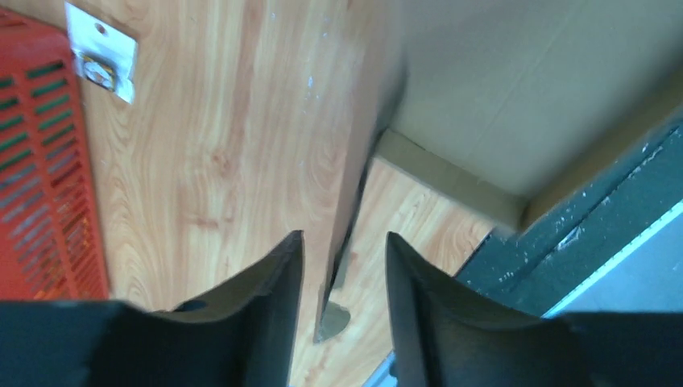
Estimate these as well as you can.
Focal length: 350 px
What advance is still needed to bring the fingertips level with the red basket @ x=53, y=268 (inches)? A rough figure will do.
Approximately 3 inches.
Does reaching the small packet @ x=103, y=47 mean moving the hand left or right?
Left.
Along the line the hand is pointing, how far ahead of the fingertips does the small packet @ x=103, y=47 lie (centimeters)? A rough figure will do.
Approximately 19 centimeters.
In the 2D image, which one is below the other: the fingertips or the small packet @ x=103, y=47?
The fingertips.
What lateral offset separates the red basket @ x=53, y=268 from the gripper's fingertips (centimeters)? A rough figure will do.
Left by 29 centimeters.
